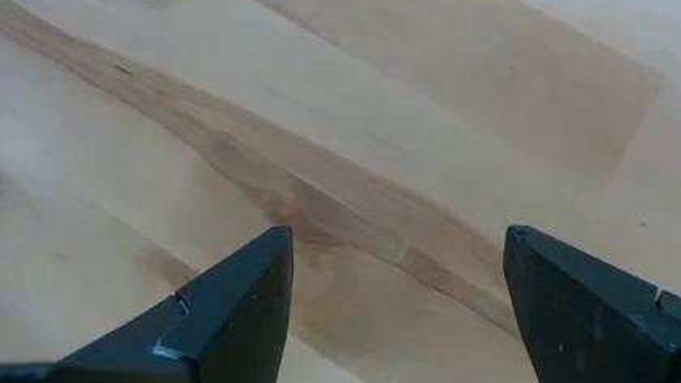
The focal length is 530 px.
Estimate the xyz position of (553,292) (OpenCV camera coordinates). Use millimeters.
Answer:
(35, 17, 86)

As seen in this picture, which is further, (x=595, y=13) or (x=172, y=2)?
(x=172, y=2)

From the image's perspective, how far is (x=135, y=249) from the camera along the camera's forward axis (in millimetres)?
183

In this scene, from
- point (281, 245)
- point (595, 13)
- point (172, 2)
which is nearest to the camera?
point (281, 245)

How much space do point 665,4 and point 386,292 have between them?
13.1 cm

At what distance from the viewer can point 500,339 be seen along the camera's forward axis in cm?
16.4

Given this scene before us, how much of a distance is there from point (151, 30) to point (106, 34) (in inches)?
0.68

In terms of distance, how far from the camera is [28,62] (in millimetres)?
195

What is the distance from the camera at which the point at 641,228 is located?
0.161m

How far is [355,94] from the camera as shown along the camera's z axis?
0.177m

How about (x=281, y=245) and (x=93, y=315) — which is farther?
(x=93, y=315)

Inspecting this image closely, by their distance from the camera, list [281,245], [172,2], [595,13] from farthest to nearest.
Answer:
[172,2] > [595,13] > [281,245]

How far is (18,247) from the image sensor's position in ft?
0.620

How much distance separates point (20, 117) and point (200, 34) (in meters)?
0.072

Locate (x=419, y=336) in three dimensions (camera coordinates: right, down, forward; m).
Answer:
(0.025, 0.046, 0.168)

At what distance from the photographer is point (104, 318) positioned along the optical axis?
18.2cm

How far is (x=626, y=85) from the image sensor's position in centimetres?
16.5

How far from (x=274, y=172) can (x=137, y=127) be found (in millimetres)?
52

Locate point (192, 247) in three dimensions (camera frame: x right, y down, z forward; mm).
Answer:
(-50, 19, 180)

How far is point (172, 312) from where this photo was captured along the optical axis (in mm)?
71

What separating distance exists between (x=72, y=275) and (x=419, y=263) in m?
0.118

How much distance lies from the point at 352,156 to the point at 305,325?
0.186 ft
